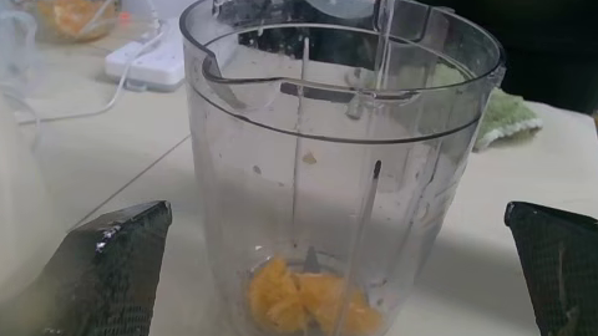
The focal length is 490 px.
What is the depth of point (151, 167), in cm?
40.6
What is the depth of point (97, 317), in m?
0.07
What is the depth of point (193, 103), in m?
0.17
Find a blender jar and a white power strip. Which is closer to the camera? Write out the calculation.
Blender jar: pixel (350, 208), depth ≈ 17.5 cm
White power strip: pixel (157, 71), depth ≈ 51.8 cm
Comparison: 17.5 < 51.8
Closer: blender jar
